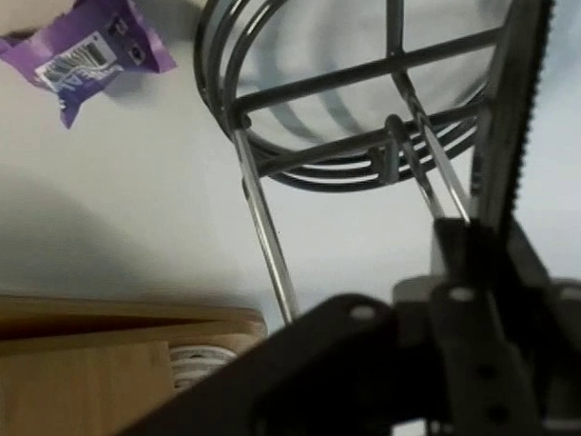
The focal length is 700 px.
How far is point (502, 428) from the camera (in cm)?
8.5
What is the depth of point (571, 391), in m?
0.110
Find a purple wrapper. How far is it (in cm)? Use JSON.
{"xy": [101, 43], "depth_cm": 27.1}
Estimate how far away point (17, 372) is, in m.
0.396
